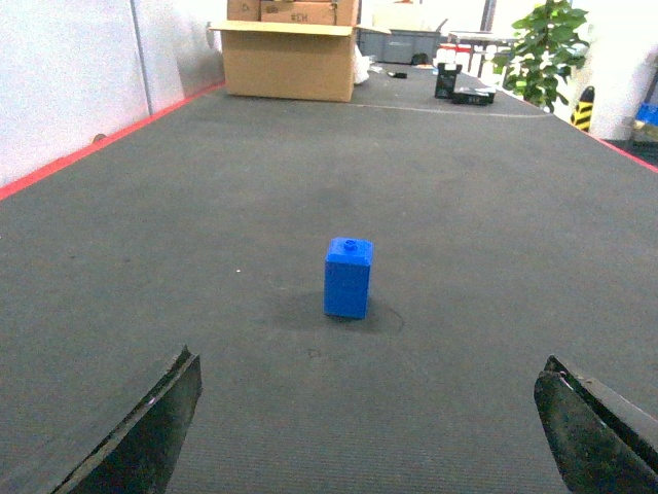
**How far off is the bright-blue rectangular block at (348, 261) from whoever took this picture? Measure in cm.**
40.5 centimetres

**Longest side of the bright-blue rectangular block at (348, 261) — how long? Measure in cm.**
8.3 centimetres

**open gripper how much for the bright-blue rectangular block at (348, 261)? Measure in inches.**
1.7 inches

